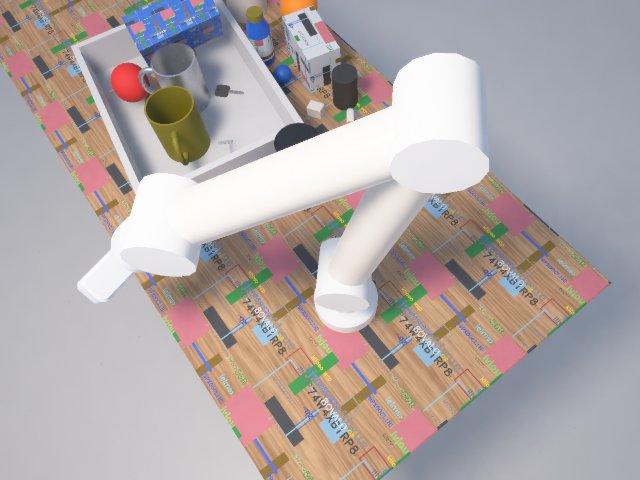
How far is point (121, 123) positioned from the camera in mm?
1008

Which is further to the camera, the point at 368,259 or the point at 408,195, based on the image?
the point at 368,259

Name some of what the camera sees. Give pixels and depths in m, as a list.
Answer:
- mug [176,63]: 0.978 m
- box [311,46]: 0.953 m

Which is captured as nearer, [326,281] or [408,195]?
[408,195]

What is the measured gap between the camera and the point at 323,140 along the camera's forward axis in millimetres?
429

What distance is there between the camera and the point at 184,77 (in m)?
0.916

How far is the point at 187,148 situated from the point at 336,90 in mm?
285

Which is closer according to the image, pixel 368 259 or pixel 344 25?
pixel 368 259

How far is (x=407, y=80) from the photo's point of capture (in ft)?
1.322

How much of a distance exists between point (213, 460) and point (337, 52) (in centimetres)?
100.6

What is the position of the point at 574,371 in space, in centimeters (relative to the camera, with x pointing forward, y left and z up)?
(134.6, -65.2, -33.7)

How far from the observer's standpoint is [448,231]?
865 mm

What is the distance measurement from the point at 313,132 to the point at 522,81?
1210mm

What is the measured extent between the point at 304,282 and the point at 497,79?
4.182ft

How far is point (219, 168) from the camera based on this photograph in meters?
0.869

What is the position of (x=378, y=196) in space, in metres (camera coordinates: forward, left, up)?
(0.484, -0.054, 0.040)

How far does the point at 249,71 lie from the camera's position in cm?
104.3

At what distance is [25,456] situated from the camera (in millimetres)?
1348
